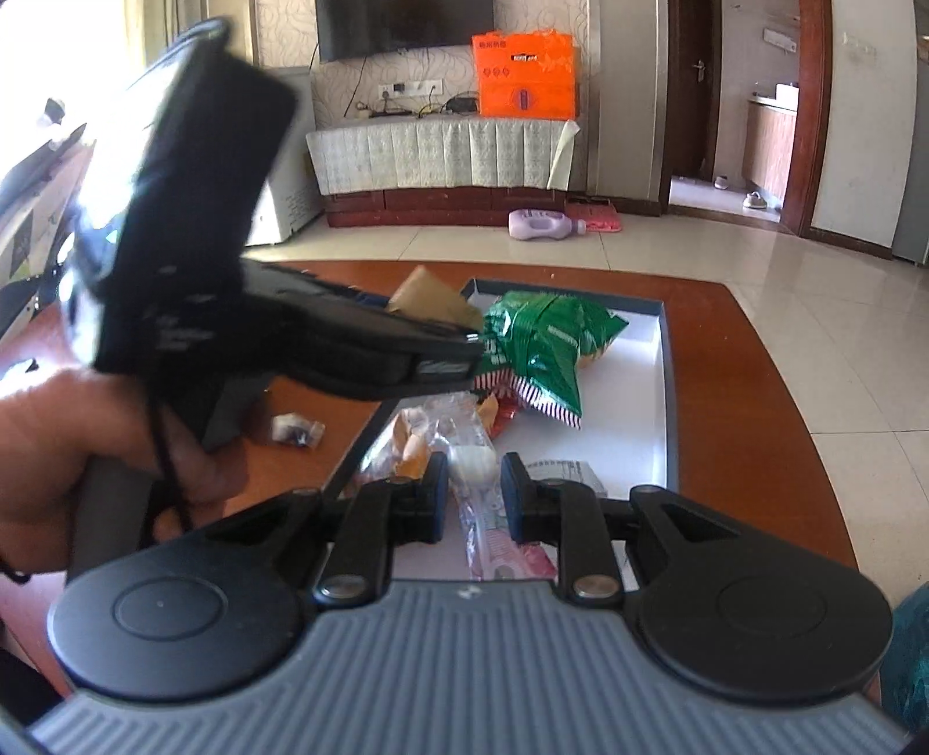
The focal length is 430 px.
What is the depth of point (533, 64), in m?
1.41
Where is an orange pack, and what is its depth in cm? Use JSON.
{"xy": [524, 72], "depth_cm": 144.7}
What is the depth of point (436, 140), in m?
1.69
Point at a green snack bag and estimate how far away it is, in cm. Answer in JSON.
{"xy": [537, 337], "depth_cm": 25.5}
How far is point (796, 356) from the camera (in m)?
1.04
